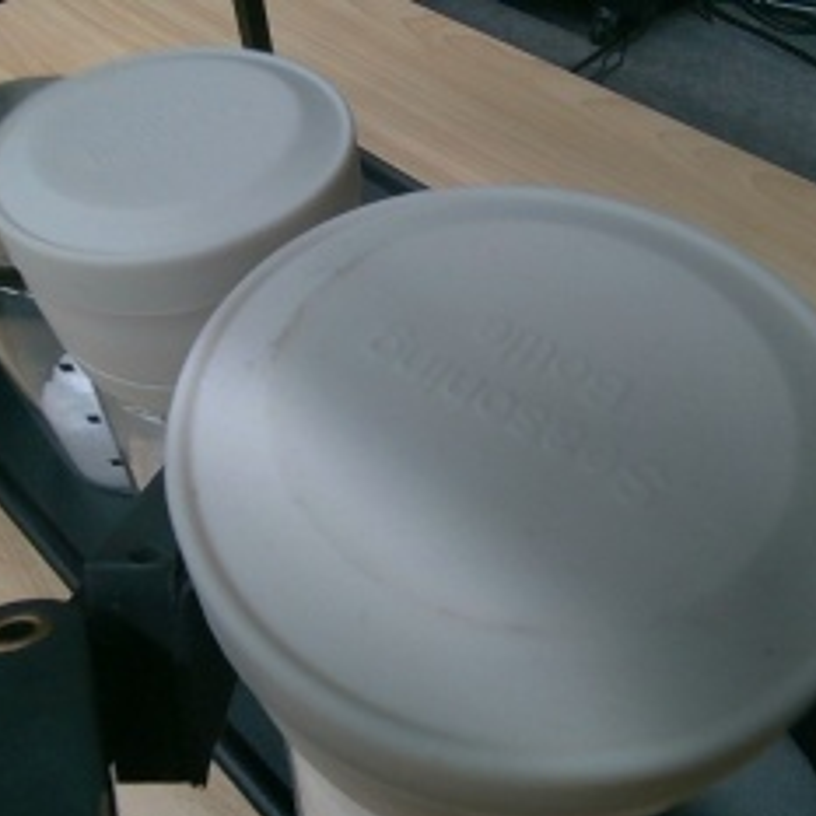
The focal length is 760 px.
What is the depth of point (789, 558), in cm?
6.3
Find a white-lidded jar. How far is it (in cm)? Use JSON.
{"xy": [176, 159], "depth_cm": 11.3}
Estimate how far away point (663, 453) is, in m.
0.069
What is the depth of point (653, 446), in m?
0.070
